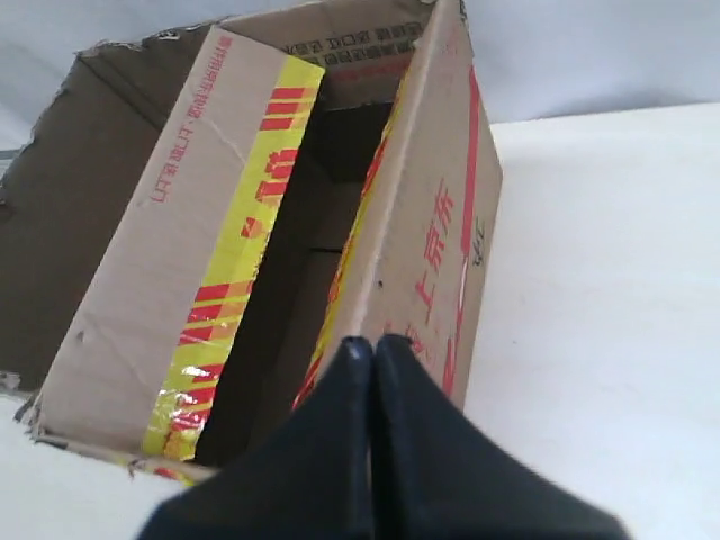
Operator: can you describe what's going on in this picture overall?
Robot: a brown cardboard box with its flaps up sits on a white surface. it has red printed chinese characters and red and yellow tape on it. the dark jaws of a gripper point toward it from the bottom of the view.
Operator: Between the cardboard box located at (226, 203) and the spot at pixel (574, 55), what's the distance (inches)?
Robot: 11.6 in
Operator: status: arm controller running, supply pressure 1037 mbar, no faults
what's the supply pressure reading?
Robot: the supply pressure is 1037 mbar.
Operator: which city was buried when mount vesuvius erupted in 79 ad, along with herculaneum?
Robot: pompeii
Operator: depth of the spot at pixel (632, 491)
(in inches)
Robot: 13.5 in
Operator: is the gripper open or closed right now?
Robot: the gripper looks closed, with its jaws together.
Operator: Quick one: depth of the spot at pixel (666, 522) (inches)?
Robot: 13.0 in
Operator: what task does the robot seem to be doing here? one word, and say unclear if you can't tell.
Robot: unclear
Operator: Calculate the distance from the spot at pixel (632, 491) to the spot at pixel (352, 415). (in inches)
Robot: 13.2 in
